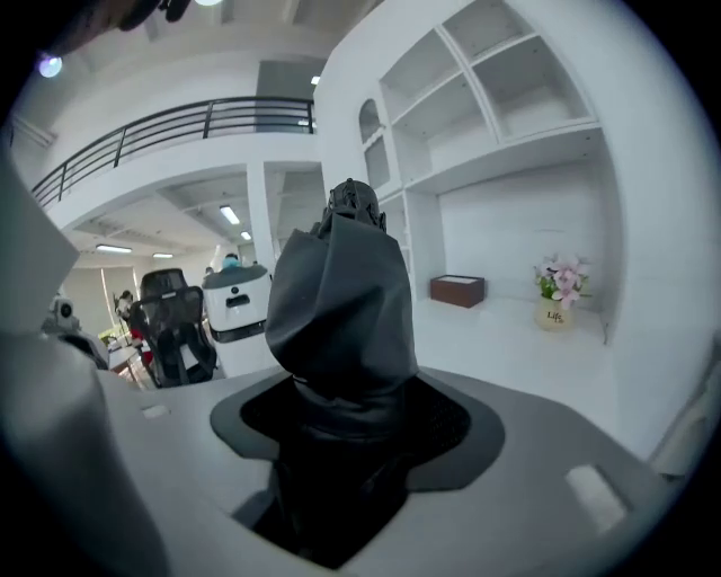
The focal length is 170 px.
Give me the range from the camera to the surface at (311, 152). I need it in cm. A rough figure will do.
It's 191 centimetres away.
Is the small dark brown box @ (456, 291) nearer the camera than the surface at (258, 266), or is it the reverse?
It's the small dark brown box @ (456, 291).
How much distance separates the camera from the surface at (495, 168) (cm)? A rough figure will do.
Somewhere near 42 centimetres.
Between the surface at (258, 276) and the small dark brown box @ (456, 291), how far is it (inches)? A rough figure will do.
Somewhere around 49 inches.
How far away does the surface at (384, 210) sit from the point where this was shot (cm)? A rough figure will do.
The camera is 92 centimetres from the surface at (384, 210).
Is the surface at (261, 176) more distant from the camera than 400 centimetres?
no
